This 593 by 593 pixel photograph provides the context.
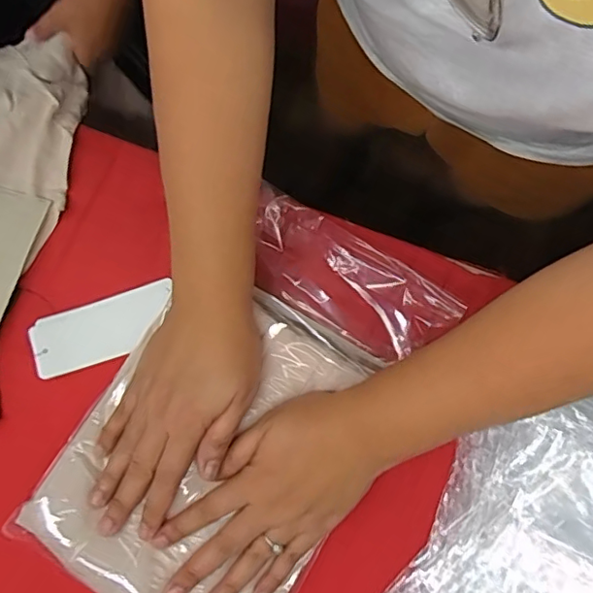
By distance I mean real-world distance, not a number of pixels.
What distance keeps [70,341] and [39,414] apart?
6.4 cm

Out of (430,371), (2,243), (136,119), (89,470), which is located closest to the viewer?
(430,371)

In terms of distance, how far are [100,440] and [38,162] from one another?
26.1 centimetres

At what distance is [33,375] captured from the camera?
1.541 ft

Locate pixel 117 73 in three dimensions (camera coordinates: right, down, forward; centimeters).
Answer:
(-22.6, -28.5, 69.5)

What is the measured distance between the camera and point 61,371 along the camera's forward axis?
0.470 metres

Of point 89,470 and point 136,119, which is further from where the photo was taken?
point 136,119

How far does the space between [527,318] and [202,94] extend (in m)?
0.242

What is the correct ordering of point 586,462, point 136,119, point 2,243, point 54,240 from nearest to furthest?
point 586,462 < point 54,240 < point 2,243 < point 136,119

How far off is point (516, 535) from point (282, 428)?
18.9cm

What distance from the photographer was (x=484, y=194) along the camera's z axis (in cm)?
71.7

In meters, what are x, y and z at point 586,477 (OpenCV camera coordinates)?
(0.213, 0.133, 0.398)

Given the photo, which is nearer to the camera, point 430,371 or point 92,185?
point 430,371

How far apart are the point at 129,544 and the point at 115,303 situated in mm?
193

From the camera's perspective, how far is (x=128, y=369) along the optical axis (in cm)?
45.7

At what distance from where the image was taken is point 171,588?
0.410m

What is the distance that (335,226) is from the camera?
1.576 ft

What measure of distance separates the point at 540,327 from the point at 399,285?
0.574ft

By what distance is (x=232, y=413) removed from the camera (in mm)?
411

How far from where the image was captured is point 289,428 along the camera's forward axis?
404mm

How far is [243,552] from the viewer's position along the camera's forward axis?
417 mm

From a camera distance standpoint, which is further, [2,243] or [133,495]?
[2,243]

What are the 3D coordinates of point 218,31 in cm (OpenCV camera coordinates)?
(-4.7, -16.3, 33.3)
